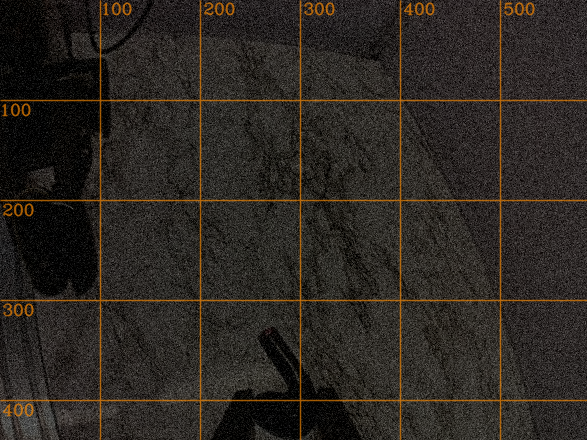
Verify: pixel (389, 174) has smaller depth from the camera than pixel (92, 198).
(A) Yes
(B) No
(B) No
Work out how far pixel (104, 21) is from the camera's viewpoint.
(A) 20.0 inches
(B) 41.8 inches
(A) 20.0 inches
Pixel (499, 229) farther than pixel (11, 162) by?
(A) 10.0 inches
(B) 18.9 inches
(B) 18.9 inches
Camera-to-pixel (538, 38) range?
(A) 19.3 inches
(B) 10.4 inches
(A) 19.3 inches
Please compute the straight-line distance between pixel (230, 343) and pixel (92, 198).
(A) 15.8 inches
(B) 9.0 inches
(B) 9.0 inches
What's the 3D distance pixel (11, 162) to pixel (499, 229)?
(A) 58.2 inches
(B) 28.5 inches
(B) 28.5 inches
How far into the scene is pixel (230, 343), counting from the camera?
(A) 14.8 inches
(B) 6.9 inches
(A) 14.8 inches
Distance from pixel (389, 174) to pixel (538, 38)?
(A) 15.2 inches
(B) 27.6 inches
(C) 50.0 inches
(A) 15.2 inches
